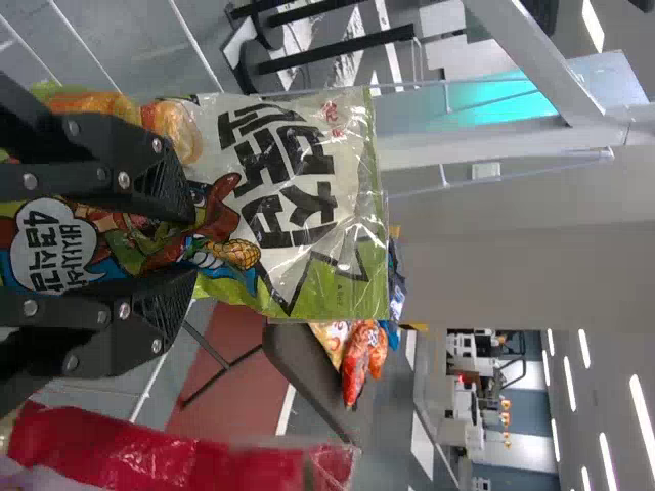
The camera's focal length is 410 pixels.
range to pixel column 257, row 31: 2.26 m
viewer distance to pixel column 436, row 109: 2.05 m
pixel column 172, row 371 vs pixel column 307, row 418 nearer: pixel column 172, row 371
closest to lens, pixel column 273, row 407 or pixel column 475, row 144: pixel column 475, row 144
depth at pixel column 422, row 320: 2.20 m
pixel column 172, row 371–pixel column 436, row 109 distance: 1.72 m
